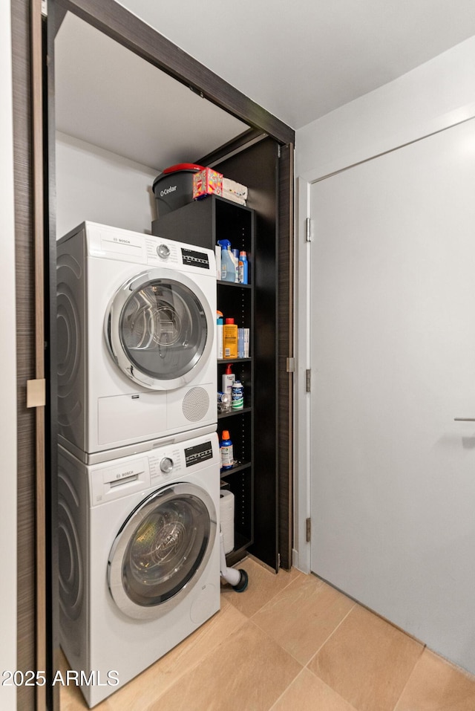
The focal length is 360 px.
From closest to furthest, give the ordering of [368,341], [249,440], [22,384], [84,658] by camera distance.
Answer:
[22,384], [84,658], [368,341], [249,440]

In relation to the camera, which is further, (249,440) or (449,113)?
(249,440)

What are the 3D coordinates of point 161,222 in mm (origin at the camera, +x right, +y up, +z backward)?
(-456, 796, -2150)

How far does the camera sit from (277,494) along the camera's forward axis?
2008mm

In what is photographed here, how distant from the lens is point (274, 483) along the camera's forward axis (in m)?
1.99

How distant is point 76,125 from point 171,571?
219cm

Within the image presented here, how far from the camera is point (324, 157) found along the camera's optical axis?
1816 mm

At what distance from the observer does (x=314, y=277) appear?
1891 millimetres

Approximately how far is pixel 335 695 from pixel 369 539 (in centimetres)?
60

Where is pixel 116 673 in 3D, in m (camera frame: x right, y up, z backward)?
(-0.45, -1.18, -1.33)

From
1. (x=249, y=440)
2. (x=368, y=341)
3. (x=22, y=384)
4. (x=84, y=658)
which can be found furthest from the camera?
(x=249, y=440)

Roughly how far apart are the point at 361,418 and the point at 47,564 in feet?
4.53

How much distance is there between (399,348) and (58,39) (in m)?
1.82

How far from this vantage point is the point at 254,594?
6.00ft

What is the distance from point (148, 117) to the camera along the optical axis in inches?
70.2

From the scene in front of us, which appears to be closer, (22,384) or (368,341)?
(22,384)

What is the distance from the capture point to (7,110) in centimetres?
101

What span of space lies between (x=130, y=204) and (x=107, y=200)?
147mm

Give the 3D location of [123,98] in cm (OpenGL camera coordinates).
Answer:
(-52, 118, -165)

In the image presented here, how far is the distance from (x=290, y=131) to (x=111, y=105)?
912mm

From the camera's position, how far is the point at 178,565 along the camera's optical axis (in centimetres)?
153

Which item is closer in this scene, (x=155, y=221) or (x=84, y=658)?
(x=84, y=658)

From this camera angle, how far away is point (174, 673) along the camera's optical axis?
55.7 inches
